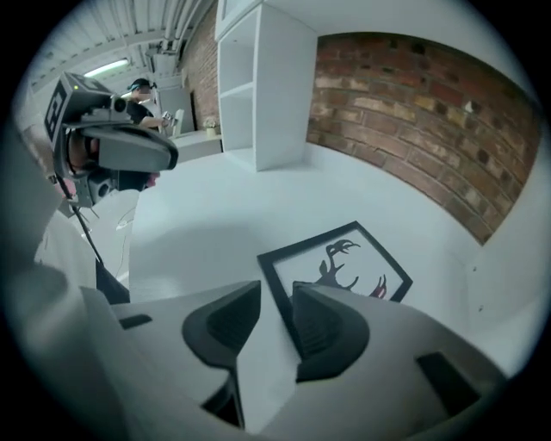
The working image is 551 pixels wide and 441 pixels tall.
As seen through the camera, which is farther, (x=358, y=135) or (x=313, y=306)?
(x=358, y=135)

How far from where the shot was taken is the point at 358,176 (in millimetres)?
359

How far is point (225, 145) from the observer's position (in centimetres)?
53.3

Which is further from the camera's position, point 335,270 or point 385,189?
point 385,189

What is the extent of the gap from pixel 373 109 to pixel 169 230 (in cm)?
65.1

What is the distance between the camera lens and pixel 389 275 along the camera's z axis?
154 mm

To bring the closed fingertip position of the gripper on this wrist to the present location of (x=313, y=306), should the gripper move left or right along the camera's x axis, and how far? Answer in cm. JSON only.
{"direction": "right", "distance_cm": 3.2}

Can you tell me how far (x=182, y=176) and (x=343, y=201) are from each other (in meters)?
0.497

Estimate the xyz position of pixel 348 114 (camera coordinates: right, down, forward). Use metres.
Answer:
(0.266, -0.365, 0.364)

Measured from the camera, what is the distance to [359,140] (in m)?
0.381

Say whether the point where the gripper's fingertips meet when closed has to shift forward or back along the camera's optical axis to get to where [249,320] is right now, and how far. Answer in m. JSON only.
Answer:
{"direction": "back", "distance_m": 0.023}

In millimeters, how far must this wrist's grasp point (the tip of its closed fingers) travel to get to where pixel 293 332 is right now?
78

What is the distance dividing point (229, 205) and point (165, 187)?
24.5 centimetres

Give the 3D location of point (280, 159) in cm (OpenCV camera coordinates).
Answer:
(1.8, -19.7, 43.8)

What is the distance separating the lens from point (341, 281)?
0.503 ft

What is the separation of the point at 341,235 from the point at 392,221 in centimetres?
17.5

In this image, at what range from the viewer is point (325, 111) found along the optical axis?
0.417 m

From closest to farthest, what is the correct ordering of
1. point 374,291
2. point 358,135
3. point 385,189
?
point 374,291, point 385,189, point 358,135

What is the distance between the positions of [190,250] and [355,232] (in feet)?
0.946

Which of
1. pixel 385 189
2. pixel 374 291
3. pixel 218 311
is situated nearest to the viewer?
pixel 218 311

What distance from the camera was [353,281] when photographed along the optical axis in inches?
5.99

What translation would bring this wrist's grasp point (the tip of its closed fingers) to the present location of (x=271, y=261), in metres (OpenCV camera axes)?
(0.002, 0.011, 0.068)

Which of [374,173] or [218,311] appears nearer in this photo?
[218,311]

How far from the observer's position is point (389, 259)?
0.174 m

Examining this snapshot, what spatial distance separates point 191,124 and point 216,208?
2.458 meters

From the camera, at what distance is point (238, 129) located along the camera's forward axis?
0.518 meters

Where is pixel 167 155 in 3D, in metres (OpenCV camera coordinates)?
(-0.097, -0.054, 0.091)
